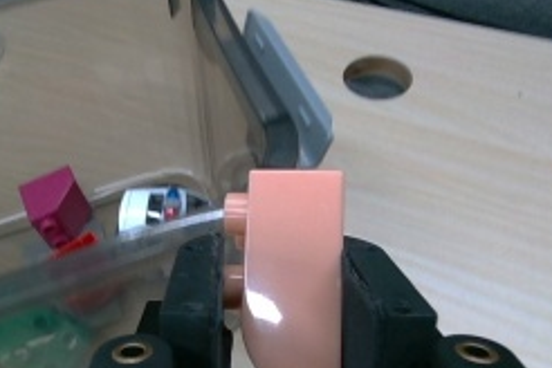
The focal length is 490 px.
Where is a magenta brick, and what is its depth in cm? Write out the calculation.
Position in the image: (54, 200)
Opposite edges: (40, 175), (72, 239)
Span in the image = √((72 - 40)² + (239 - 175)²) = 72 px
Actual span ≈ 4.2 cm
Distance = focal length · actual span / span in the image = 490 · 4.2 / 72 = 28.6 cm
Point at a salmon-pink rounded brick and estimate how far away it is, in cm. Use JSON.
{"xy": [292, 286], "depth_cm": 10.3}
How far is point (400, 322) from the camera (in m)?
0.074
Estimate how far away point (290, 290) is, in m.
0.103
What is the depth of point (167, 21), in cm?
24.0
